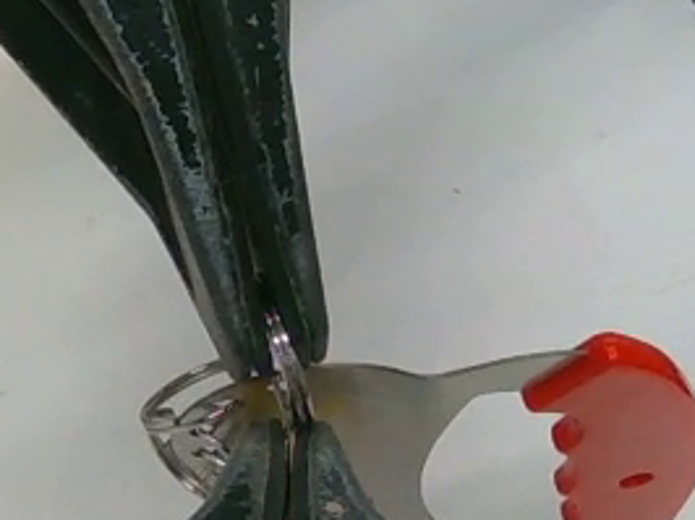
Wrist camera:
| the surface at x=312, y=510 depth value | 10.6 centimeters |
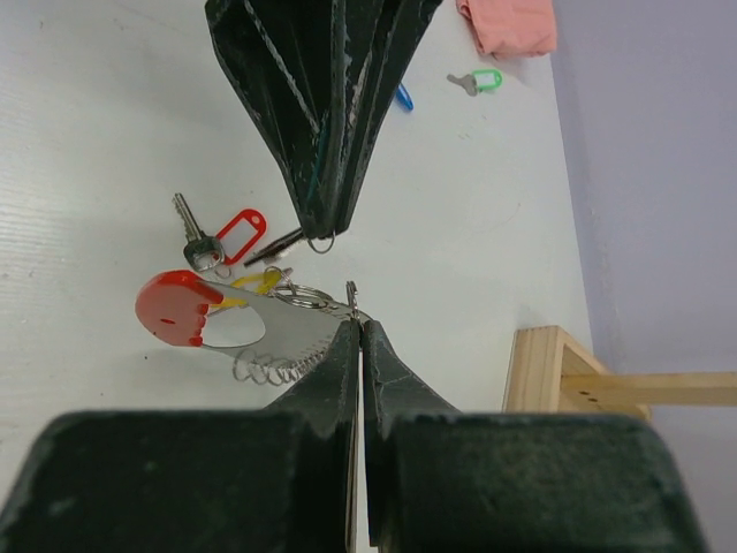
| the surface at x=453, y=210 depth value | 47.0 centimeters |
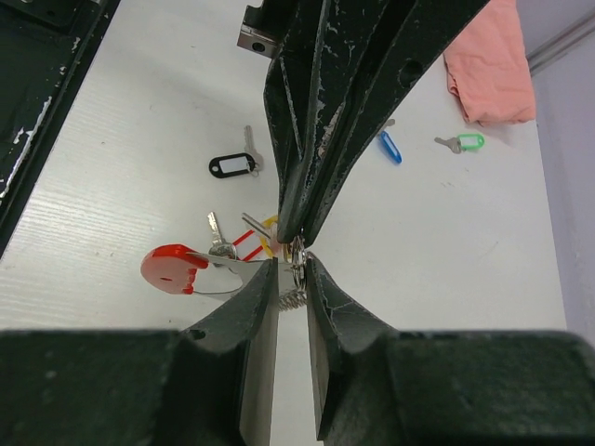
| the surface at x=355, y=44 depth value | 11.5 centimeters |
